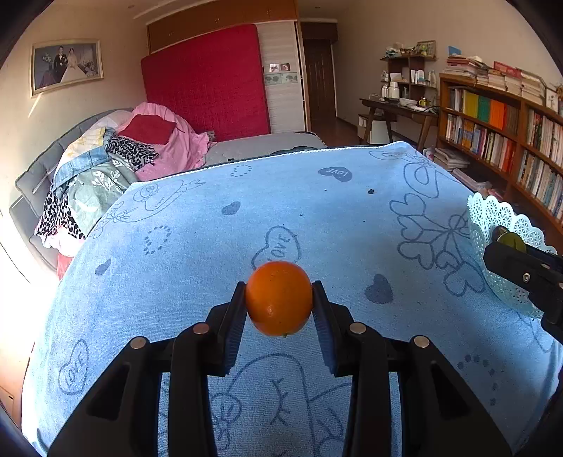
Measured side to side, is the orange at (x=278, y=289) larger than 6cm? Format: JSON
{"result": false}

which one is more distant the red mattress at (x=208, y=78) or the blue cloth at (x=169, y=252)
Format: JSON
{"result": "red mattress"}

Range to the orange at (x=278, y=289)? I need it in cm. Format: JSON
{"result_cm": 10.1}

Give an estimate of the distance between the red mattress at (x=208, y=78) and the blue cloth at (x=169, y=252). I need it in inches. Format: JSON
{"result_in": 119.8}

